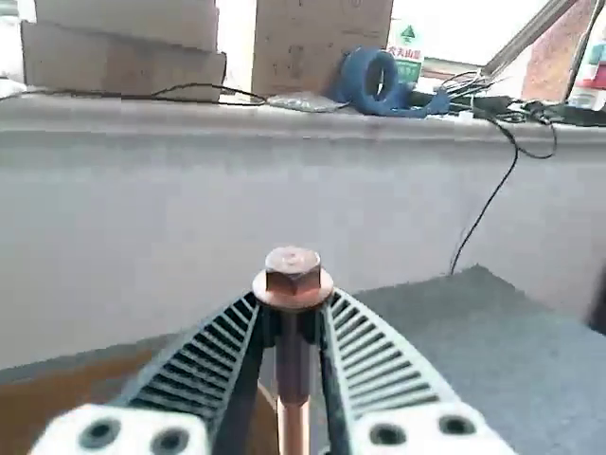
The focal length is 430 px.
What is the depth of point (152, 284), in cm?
47.5
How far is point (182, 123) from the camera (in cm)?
40.5
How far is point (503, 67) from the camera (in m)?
1.348
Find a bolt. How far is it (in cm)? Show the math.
Pixel: (294, 269)
Opposite edges: (265, 271), (320, 271)
Size in the image = 320 − 265 = 55 px
Physical size ≈ 1.5 cm
Distance from the camera = focal length × physical size ÷ size in the image = 430 × 1.5 ÷ 55 = 11.7 cm
